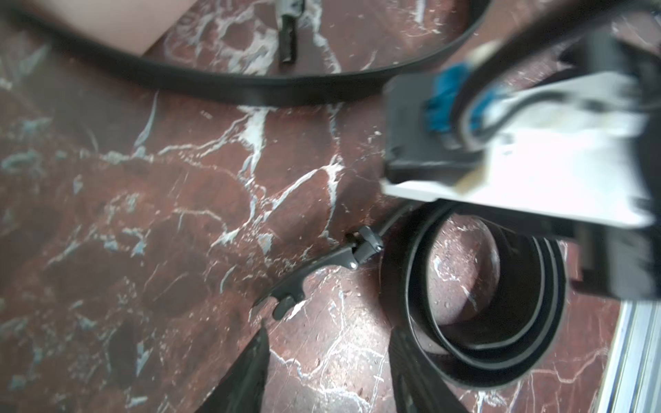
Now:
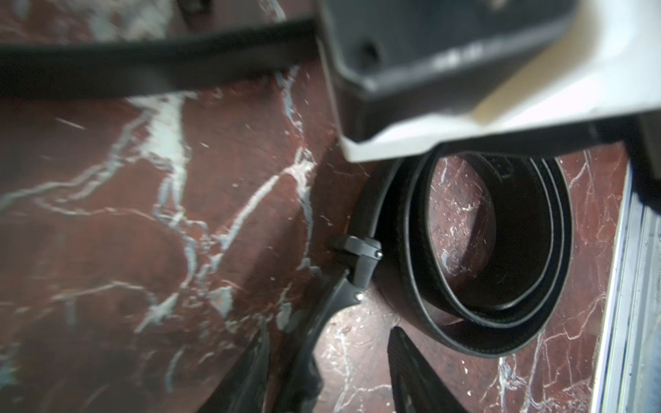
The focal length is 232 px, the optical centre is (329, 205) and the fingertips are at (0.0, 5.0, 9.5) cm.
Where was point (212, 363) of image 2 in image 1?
[250, 283]
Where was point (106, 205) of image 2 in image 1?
[213, 164]
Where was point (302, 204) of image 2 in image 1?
[329, 192]
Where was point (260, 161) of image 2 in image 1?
[307, 158]
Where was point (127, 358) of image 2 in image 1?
[202, 260]
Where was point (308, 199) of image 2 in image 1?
[334, 190]
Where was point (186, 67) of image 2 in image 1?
[274, 93]
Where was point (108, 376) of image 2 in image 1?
[189, 268]
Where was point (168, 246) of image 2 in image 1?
[241, 197]
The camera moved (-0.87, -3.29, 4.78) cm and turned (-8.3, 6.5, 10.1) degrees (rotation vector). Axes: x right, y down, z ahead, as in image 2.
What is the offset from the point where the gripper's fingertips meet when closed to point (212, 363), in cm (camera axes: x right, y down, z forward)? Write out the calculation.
Match in image 1: (250, 283)
Lens distortion: small
Corrected for the turn = (250, 283) rotated by (8.3, -6.5, -10.1) degrees = (236, 264)
Parallax in y = 264 - 363 = -99 px
Pixels from centre = 264 - 205 = 59 px
Depth = (focal length · move down - pixels from centre · move ahead) / parallax = (232 · (-3.29) - 59 · 4.78) / (-99) = (-763.28 - 282.02) / (-99) = -1045.3 / (-99) = 10.6 cm
Right of the camera ≈ -5.5 cm
Down from the camera ≈ 6.8 cm
Offset = (right, down, depth) - fingertips = (-5.5, 6.8, 10.6) - (0.0, 5.0, 9.5) = (-5.5, 1.8, 1.1) cm
Would the fingertips close on that exact spot? no
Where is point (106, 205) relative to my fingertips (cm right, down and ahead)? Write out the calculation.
Match in image 1: (213, 164)
Lens distortion: small
Corrected for the turn = (213, 164) rotated by (8.3, -6.5, -10.1) degrees = (164, 150)
Parallax in x = 164 - 106 = 58 px
Pixels from centre = 164 - 329 = -165 px
Depth = (focal length · move right - pixels from centre · move ahead) / parallax = (232 · (-0.87) - (-165) · 4.78) / 58 = (-201.84 - (-788.7)) / 58 = 586.86 / 58 = 10.1 cm
Right of the camera = (x - centre x) · depth / focal length = (106 - 329) · 10.1 / 232 = -9.7 cm
Down from the camera = (y - centre y) · depth / focal length = (205 - 205) · 10.1 / 232 = 0.0 cm
Offset = (right, down, depth) - fingertips = (-9.7, 0.0, 10.1) - (0.0, 5.0, 9.5) = (-9.7, -5.0, 0.6) cm
Would the fingertips close on that exact spot? no
